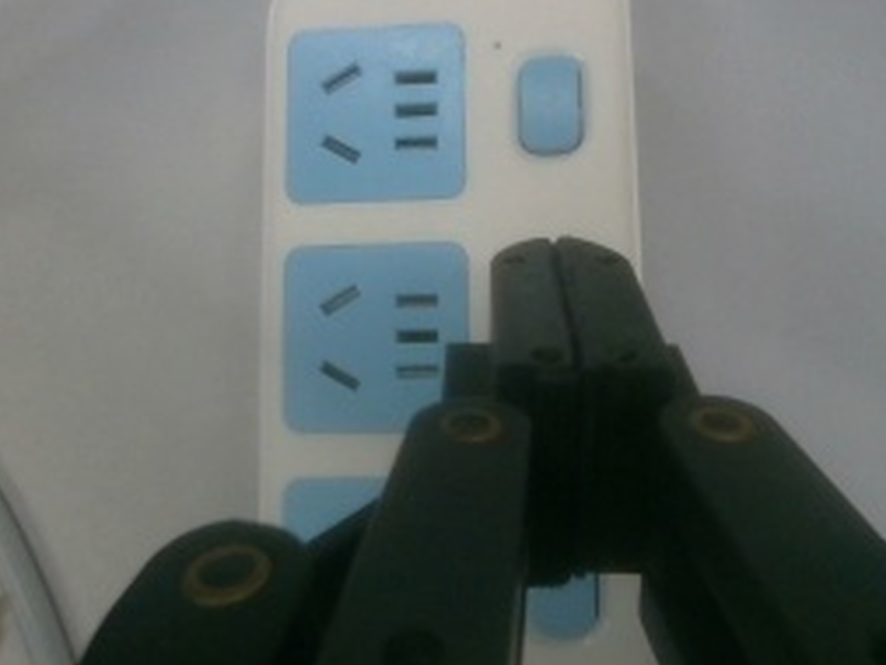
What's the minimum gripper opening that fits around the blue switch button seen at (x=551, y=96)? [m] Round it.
0.01 meters

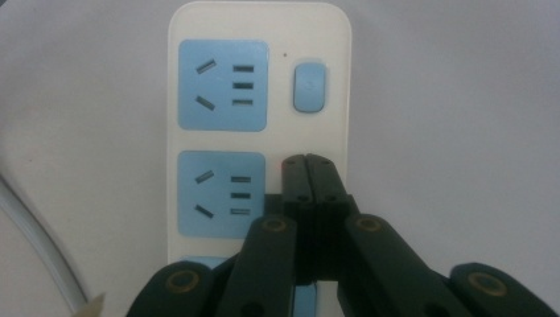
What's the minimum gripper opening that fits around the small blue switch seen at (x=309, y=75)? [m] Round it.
0.01 meters

